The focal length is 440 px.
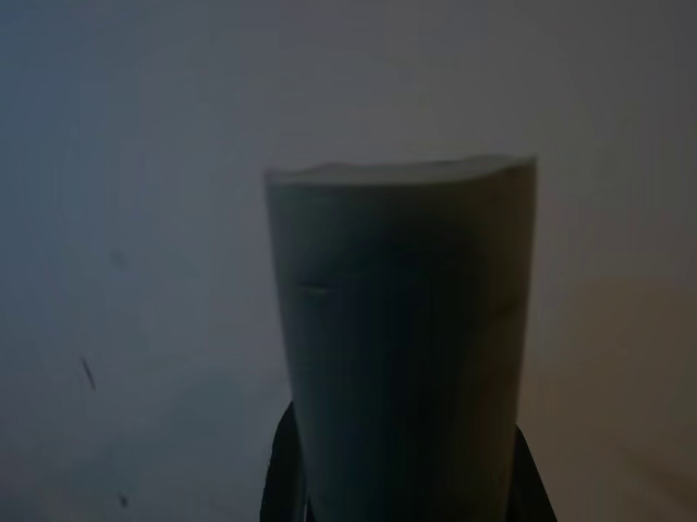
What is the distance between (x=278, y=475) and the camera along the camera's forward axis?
6.4cm

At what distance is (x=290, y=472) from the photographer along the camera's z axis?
0.208 feet

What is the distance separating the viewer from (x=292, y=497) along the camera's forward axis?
0.064 metres

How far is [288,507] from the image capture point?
65 millimetres

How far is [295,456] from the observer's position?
0.064 metres

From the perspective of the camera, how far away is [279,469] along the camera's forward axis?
65 millimetres
